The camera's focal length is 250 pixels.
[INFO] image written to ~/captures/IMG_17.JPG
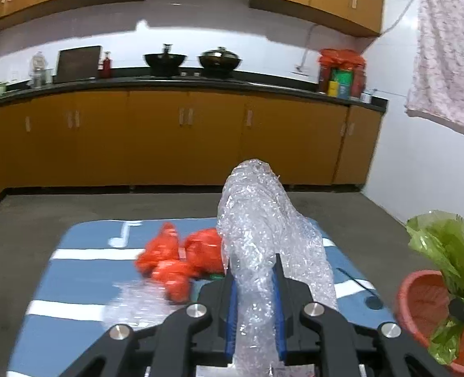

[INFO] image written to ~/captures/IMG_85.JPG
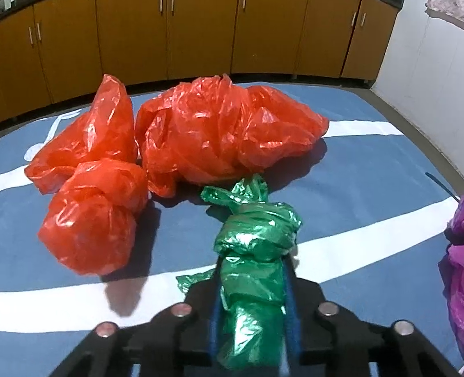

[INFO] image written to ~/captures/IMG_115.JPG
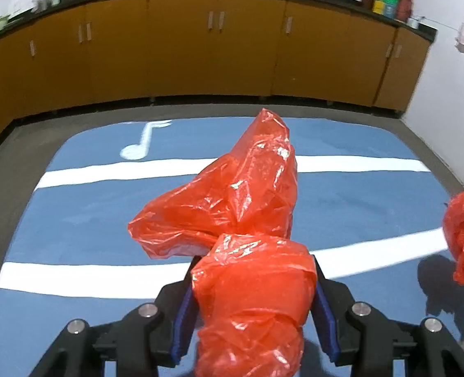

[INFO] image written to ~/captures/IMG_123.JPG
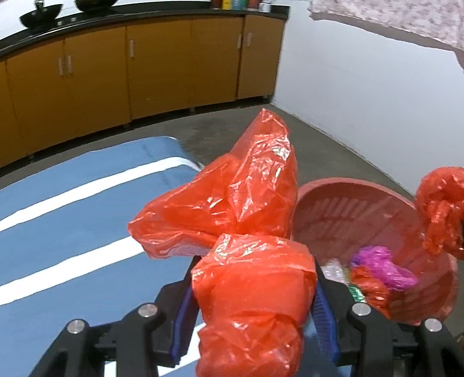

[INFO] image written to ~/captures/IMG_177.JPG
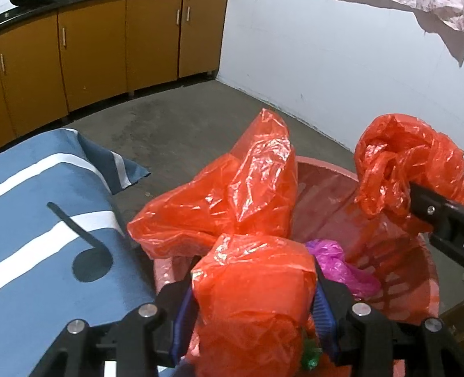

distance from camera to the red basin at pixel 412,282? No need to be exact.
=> about 0.2 metres
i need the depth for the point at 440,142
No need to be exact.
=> about 0.1 metres
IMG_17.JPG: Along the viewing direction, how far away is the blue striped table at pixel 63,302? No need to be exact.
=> about 0.3 metres
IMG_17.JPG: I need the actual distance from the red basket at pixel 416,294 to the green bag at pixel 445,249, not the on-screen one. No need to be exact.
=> about 0.3 metres
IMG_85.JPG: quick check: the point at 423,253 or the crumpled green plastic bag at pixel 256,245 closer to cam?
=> the crumpled green plastic bag at pixel 256,245
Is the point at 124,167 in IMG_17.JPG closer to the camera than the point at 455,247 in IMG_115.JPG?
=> no
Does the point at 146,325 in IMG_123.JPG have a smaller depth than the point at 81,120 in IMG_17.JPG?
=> yes
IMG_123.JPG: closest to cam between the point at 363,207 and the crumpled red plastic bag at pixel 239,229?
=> the crumpled red plastic bag at pixel 239,229
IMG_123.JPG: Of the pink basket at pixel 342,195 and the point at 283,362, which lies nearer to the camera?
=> the point at 283,362
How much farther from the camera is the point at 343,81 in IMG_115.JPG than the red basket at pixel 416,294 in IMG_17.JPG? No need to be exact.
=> 1.0 metres
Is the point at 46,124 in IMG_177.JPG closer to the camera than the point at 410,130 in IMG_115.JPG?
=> yes
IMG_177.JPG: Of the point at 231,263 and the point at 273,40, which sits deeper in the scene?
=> the point at 273,40
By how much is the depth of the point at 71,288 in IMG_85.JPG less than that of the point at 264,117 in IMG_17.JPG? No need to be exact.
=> 1.5 metres
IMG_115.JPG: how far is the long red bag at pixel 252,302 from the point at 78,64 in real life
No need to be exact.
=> about 1.6 metres
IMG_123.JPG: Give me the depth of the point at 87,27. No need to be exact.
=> about 1.0 metres
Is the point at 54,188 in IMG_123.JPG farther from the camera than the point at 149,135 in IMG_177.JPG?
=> no
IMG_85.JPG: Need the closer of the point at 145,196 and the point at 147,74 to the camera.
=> the point at 145,196
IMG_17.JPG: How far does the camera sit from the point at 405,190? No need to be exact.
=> about 1.5 metres
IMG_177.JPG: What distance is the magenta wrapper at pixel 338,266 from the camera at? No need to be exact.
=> about 0.3 metres
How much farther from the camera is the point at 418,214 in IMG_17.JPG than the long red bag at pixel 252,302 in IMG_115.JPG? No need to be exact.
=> 1.3 metres
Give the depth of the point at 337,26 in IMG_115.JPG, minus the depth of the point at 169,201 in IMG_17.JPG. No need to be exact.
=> -0.4 metres
